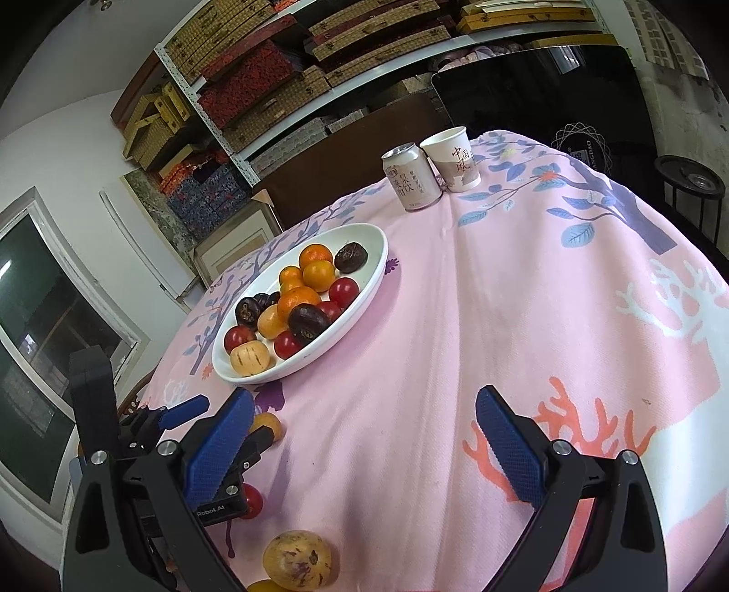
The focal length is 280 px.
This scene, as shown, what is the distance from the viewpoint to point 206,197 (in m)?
1.287

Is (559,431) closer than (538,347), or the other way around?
(559,431)

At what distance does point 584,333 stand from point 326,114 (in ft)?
4.252

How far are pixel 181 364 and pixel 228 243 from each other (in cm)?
103.0

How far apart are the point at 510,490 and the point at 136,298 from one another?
1.615 metres

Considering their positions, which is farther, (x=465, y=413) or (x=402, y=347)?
(x=402, y=347)

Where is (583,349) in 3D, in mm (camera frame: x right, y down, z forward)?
(127, 23, 127)

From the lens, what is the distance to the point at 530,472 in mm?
63

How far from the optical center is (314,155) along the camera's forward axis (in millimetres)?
1040

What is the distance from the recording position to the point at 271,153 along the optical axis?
1.088 metres

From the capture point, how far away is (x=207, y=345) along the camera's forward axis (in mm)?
434

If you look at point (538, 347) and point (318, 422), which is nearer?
point (538, 347)

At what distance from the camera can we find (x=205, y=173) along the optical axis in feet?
4.221

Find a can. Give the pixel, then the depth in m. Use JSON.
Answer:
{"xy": [413, 178], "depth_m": 0.349}

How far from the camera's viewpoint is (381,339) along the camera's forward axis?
238mm

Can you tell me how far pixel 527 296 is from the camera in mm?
172

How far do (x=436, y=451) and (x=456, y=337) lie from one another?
0.277 ft

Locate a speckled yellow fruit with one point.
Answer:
(297, 560)

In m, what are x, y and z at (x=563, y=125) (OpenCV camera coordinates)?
(0.745, -0.705, 0.686)
